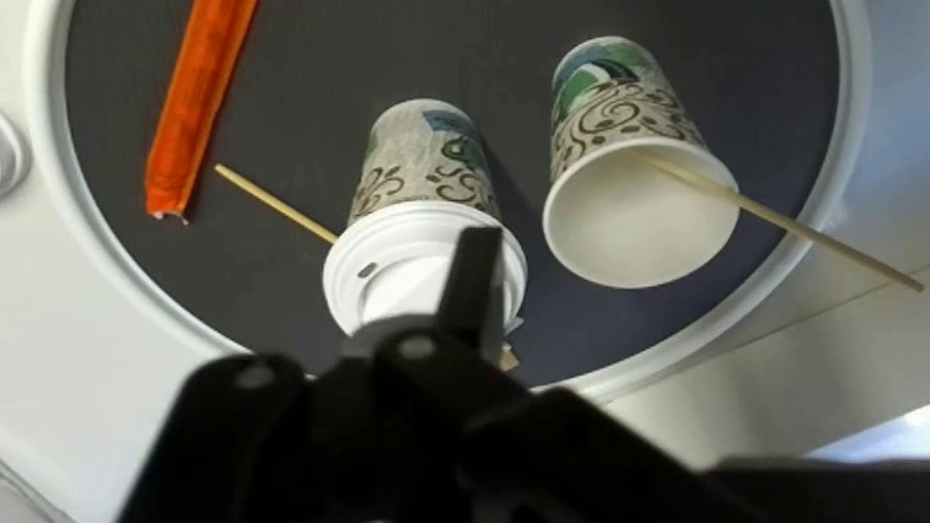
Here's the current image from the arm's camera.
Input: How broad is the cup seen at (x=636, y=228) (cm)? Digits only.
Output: 8.0
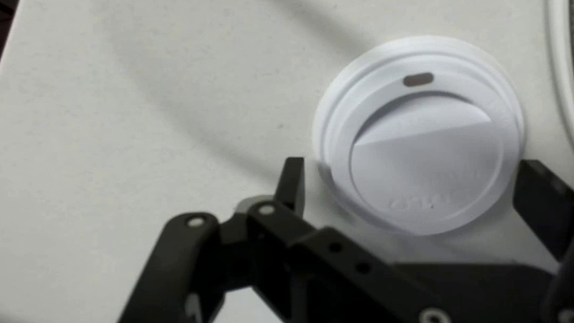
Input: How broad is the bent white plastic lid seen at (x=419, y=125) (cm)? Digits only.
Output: 8.6
